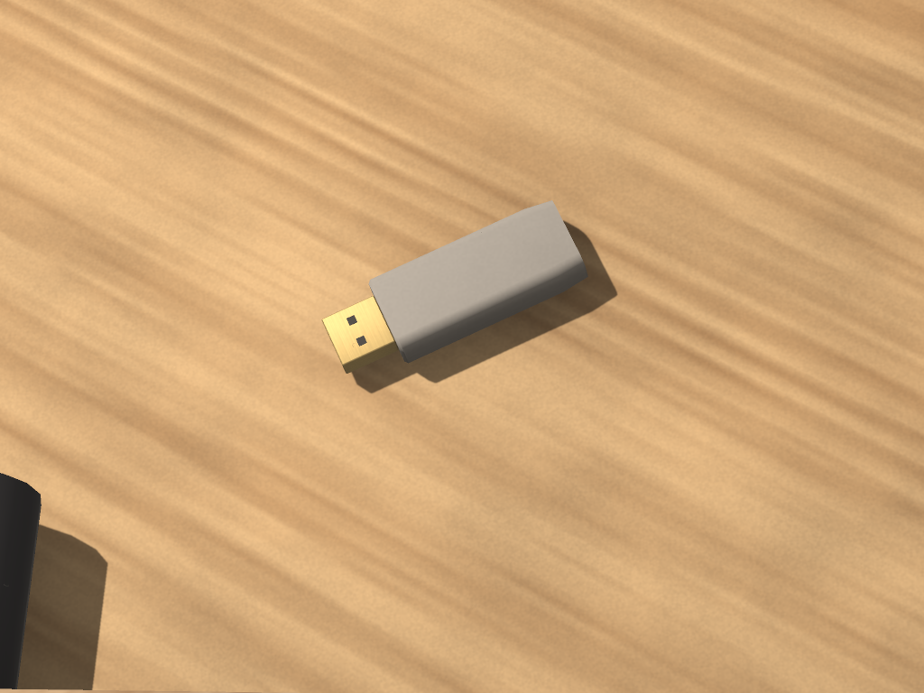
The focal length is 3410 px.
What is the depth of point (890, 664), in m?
0.658
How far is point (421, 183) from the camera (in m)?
0.721
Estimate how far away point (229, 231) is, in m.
0.724
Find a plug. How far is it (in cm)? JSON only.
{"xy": [459, 289], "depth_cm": 69.8}
